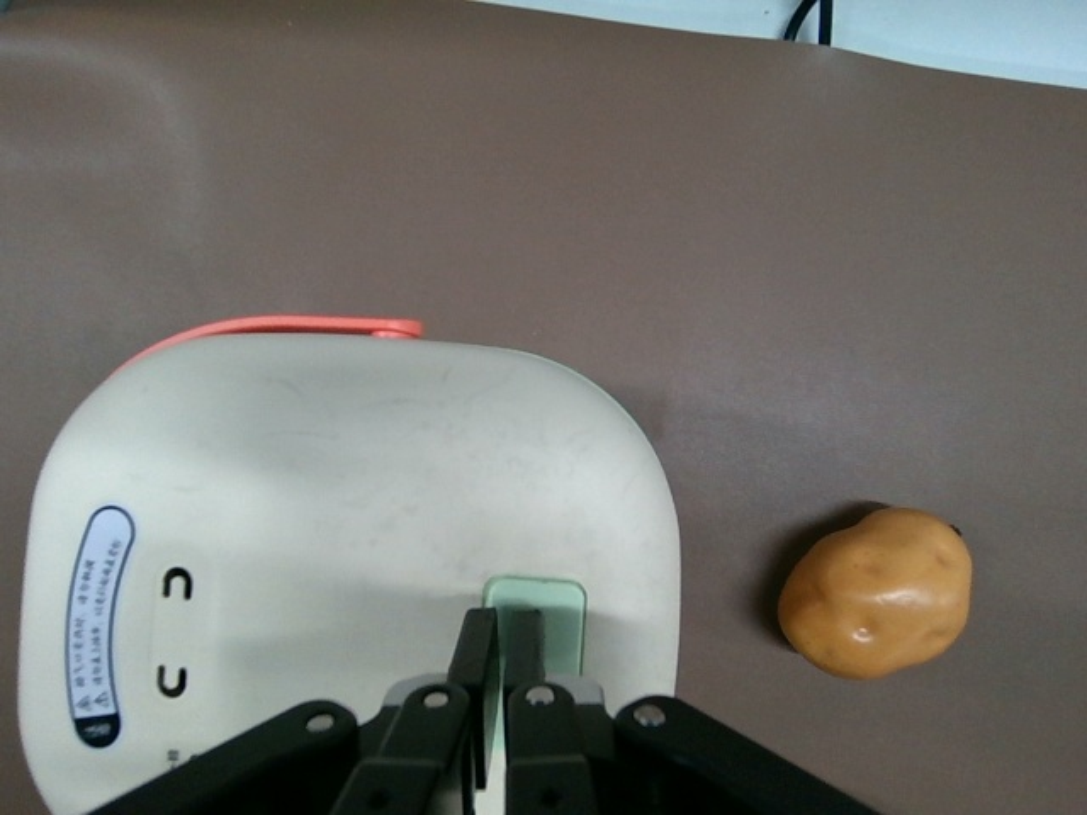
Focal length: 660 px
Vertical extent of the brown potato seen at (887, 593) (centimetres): 5.7
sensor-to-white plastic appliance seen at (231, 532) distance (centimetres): 17.6
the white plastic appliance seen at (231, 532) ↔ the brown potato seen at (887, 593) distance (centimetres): 26.7
